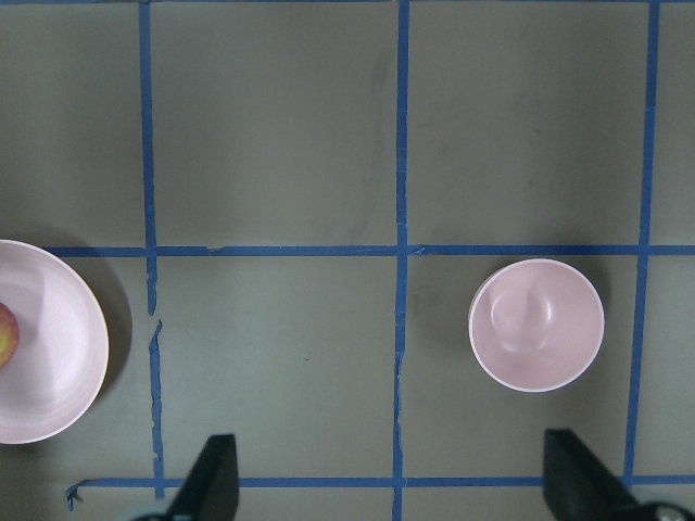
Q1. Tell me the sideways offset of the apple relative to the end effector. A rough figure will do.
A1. 329 millimeters left

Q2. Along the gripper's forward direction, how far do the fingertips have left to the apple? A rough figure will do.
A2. 296 millimeters

